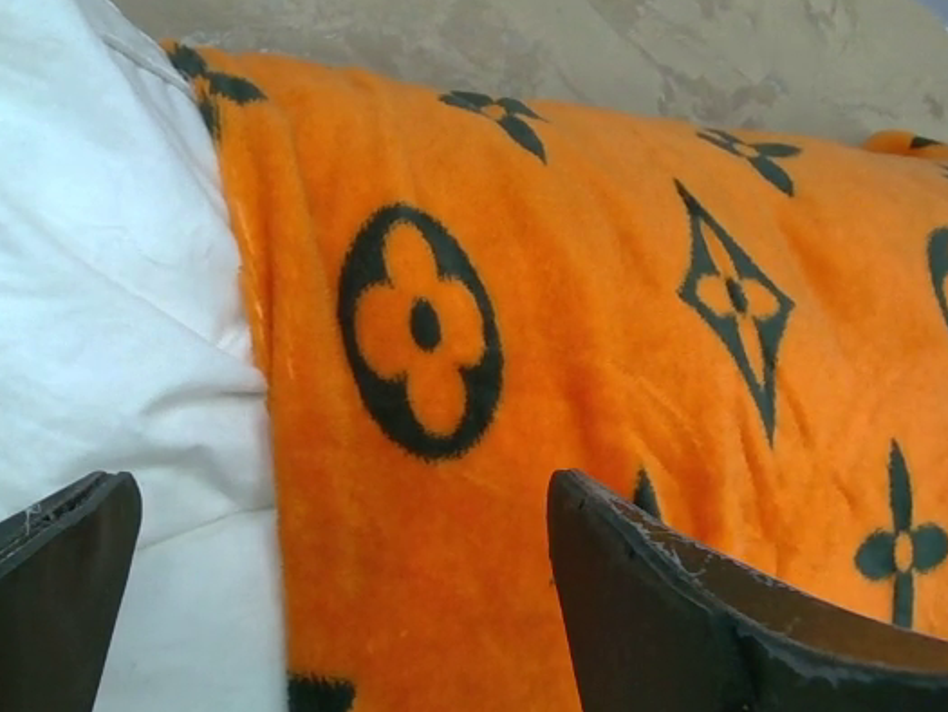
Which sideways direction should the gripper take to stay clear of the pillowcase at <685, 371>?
Left

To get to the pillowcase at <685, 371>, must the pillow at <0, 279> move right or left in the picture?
Right

